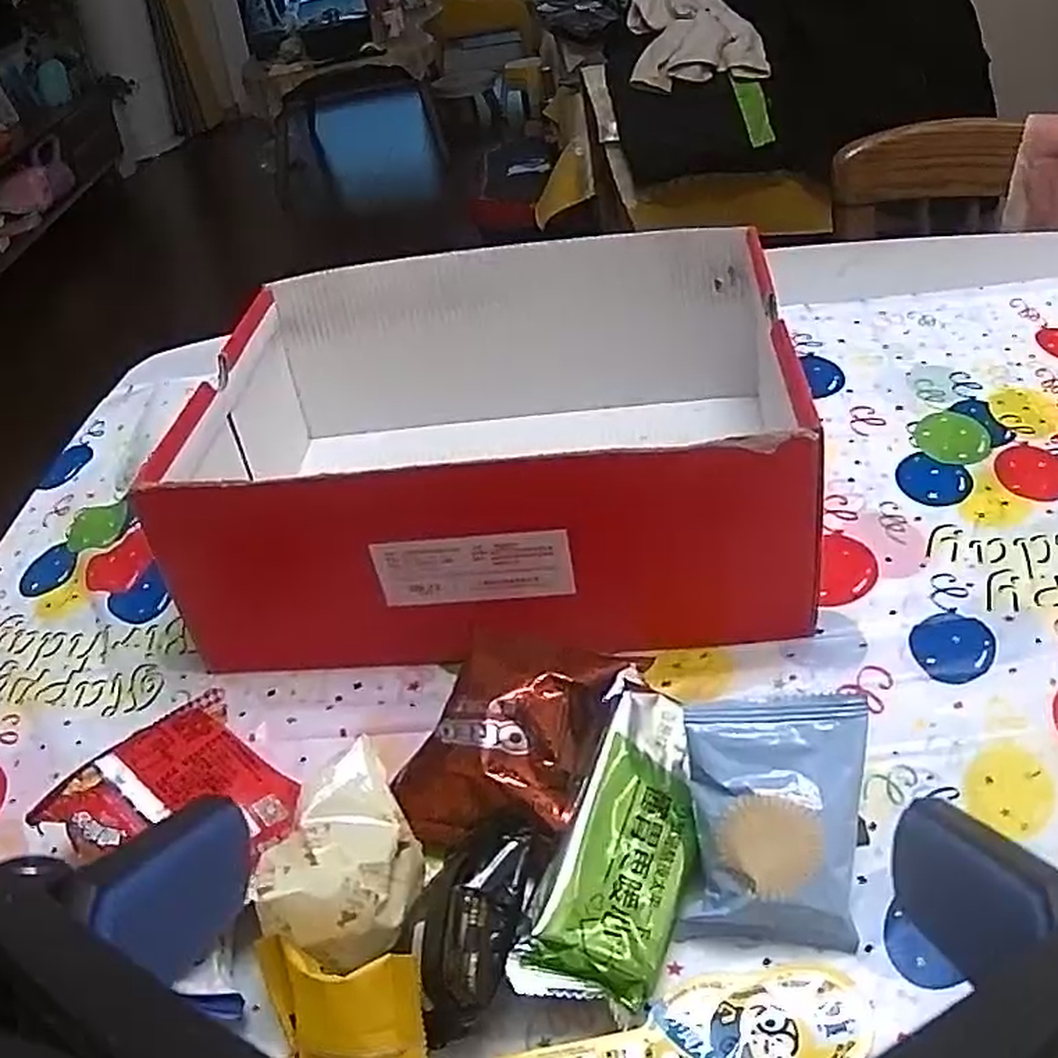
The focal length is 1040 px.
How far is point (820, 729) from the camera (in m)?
0.334
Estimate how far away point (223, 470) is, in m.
0.492
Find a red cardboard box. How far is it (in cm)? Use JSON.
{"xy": [495, 385], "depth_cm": 60.3}
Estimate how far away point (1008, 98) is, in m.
2.096
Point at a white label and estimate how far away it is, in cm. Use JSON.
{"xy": [478, 567], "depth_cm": 41.9}
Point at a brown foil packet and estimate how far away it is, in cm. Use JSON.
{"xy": [526, 712], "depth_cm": 36.8}
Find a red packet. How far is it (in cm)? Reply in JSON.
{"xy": [178, 762], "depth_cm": 37.6}
